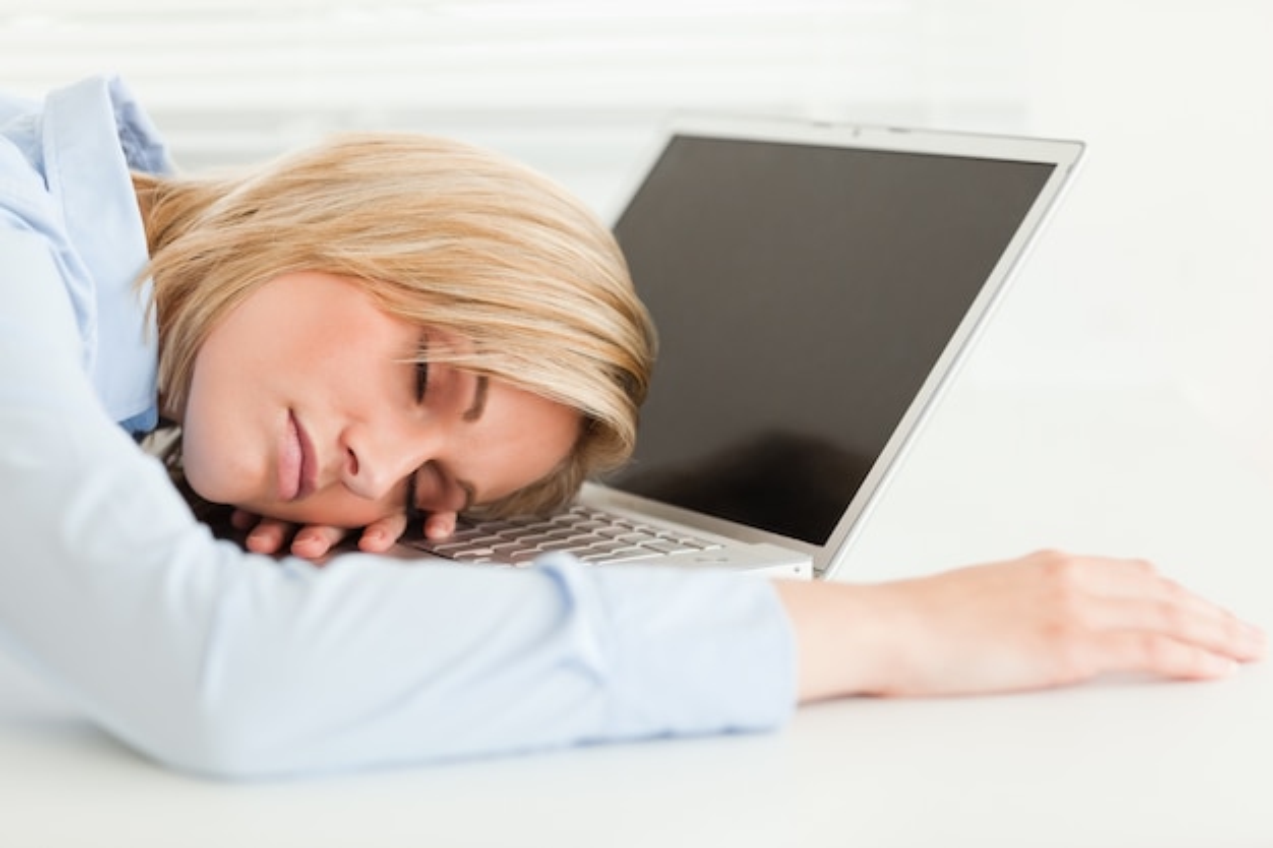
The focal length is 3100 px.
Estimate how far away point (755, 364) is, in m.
1.468
